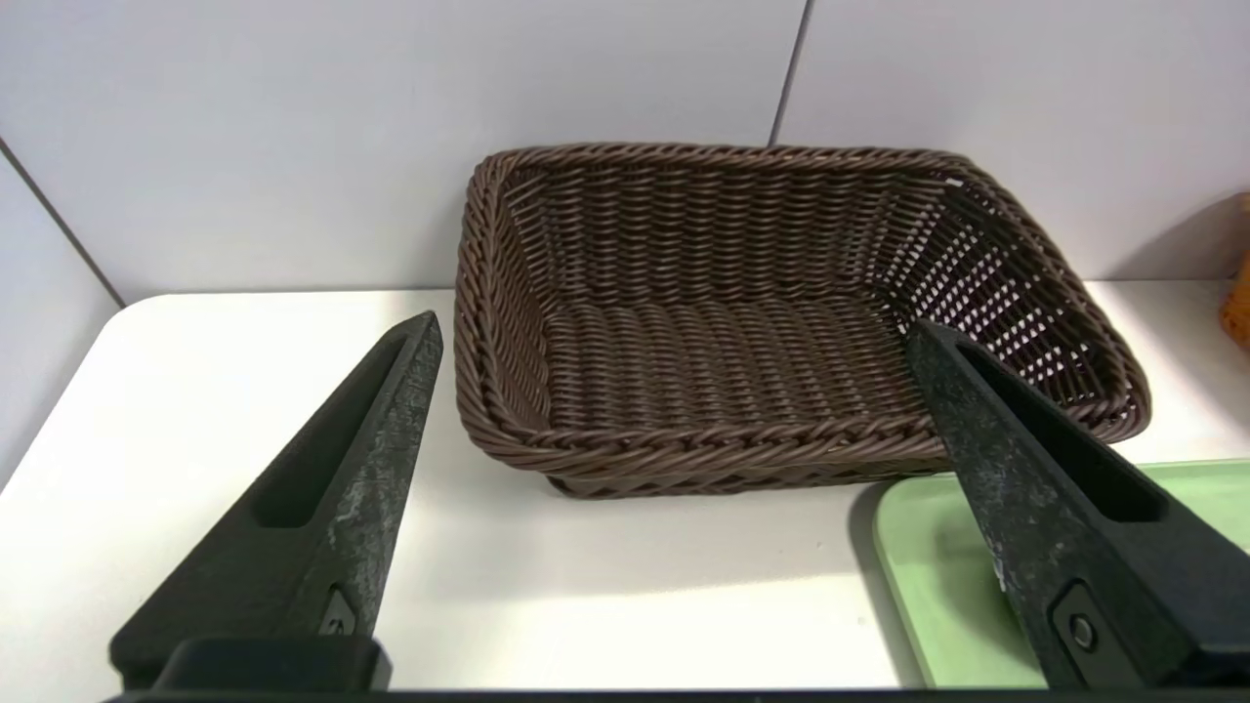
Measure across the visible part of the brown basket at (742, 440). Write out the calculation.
Real size ~ 29.9 cm
Edges: (455, 327), (1093, 301)
Size in pixels = sqrt((1093 - 455)**2 + (327 - 301)**2) = 639 px
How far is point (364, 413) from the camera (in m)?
0.091
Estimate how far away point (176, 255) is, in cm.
38.1
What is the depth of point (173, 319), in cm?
38.7
